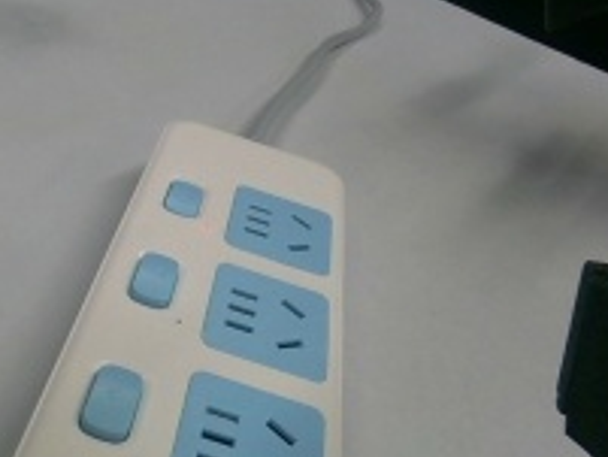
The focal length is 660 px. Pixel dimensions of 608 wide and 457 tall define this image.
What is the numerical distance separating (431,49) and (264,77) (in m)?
0.168

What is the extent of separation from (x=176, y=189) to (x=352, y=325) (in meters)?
0.079

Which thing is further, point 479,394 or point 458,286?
point 458,286

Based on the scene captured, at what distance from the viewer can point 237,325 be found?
0.578ft

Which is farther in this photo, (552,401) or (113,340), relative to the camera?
(552,401)

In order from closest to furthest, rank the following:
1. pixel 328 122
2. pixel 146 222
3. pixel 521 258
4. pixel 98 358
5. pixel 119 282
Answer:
pixel 98 358 < pixel 119 282 < pixel 146 222 < pixel 521 258 < pixel 328 122

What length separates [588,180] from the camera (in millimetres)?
408

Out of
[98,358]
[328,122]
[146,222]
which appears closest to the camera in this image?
[98,358]

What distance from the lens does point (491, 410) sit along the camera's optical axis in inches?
9.17

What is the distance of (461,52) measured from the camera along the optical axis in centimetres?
50.5

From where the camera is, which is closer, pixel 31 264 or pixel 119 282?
pixel 119 282

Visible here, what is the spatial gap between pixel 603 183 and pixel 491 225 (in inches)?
4.59

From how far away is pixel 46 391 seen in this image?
5.49 inches

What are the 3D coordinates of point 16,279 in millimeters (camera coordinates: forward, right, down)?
(197, -92, 16)

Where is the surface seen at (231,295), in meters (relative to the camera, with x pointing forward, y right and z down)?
(0.185, -0.021, 0.019)

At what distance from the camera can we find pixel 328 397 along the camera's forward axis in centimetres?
16.9

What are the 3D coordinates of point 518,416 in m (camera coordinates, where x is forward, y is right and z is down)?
(0.235, 0.070, 0.063)

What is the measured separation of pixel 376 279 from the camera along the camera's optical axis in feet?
0.870

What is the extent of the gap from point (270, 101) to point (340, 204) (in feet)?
0.420

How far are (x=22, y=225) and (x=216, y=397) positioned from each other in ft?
0.350

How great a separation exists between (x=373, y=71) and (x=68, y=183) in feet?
0.792

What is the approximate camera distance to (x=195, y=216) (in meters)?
0.206

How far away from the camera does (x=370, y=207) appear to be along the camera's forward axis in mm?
305
